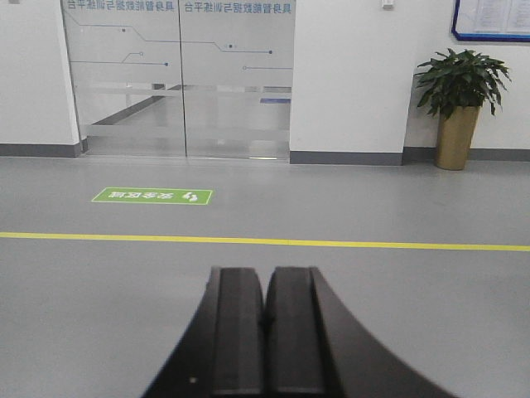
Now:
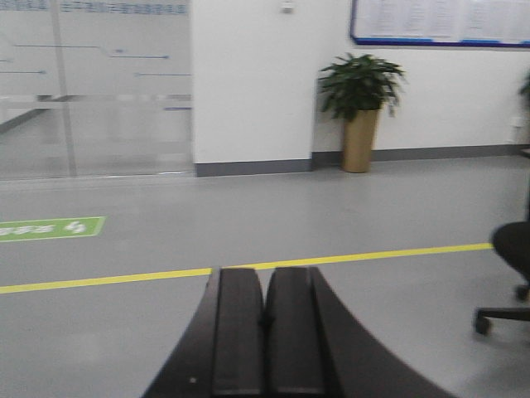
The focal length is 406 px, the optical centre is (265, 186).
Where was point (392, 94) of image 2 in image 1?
[495, 91]
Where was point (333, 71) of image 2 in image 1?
[431, 67]
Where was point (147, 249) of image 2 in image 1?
[244, 219]
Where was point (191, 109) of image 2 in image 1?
[290, 100]
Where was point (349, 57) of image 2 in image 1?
[450, 53]
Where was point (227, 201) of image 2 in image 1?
[316, 186]
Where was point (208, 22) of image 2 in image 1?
[311, 19]
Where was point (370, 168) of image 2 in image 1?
[466, 166]
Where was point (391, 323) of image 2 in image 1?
[466, 305]
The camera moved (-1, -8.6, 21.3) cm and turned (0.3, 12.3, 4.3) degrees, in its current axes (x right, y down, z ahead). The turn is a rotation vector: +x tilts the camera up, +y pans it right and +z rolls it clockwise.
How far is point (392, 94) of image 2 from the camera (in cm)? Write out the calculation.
In image 1: (495, 91)
Lens distortion: small
Corrected for the turn = (495, 91) rotated by (-0.3, -12.3, -4.3) degrees = (384, 89)
Disparity in x = 384 - 392 = -8 px, too small to triangulate
Estimated depth ≈ 317.4 cm
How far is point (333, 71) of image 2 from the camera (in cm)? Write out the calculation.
In image 1: (431, 67)
Lens distortion: small
Corrected for the turn = (431, 67) rotated by (-0.3, -12.3, -4.3) degrees = (328, 68)
Disparity in x = 328 - 333 = -5 px, too small to triangulate
Estimated depth ≈ 332.6 cm
